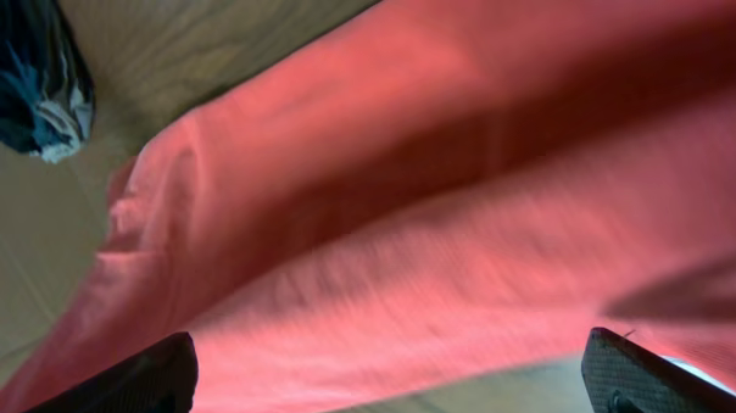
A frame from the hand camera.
the cloth at column 480, row 184 separation from fingertips	0.074 m.
